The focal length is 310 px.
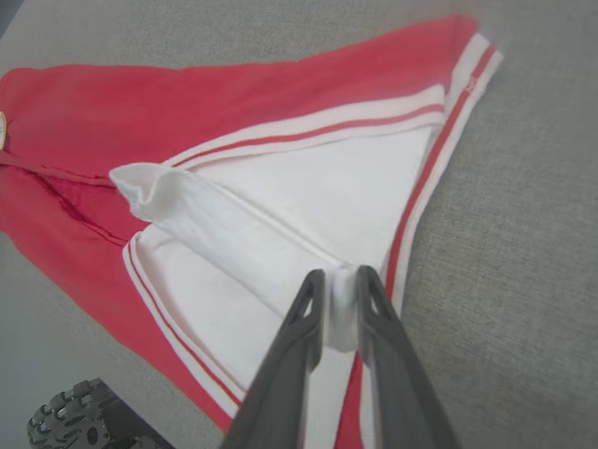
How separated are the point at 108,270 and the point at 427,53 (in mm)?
189

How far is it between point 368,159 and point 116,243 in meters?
0.14

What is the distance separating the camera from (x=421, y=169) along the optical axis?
0.11m

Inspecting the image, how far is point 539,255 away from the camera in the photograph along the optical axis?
9.3cm

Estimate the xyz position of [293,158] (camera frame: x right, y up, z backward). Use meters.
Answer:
(-0.002, 0.030, -0.140)

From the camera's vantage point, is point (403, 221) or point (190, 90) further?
point (190, 90)

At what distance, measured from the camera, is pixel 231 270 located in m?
0.14

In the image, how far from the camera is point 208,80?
172 mm

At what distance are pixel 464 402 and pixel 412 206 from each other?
0.07m

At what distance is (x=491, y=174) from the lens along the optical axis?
10.5cm

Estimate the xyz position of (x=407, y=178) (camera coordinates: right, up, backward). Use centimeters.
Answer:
(4.2, 1.8, -11.5)

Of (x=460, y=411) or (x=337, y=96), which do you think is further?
(x=337, y=96)

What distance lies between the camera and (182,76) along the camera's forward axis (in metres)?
0.18

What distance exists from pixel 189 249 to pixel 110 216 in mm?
68

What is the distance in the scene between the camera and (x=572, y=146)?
0.313ft

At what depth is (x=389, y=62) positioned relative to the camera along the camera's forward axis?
12.2 cm

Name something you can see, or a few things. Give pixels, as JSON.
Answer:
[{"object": "dark ridged wheel", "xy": [76, 418]}]

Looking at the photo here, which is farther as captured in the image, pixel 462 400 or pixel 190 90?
pixel 190 90
